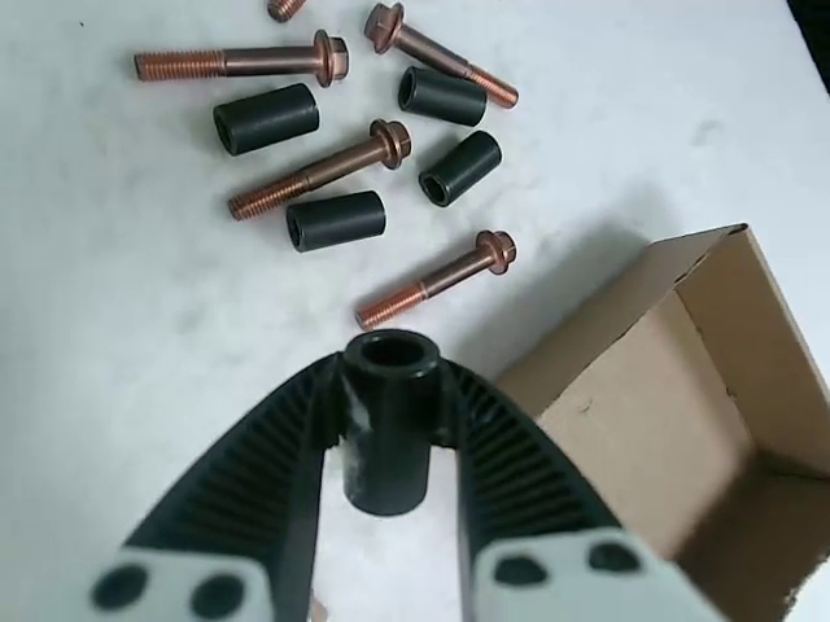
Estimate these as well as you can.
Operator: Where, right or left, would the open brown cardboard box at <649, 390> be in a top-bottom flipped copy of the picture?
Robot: right
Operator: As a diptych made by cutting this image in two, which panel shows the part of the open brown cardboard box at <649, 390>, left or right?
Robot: right
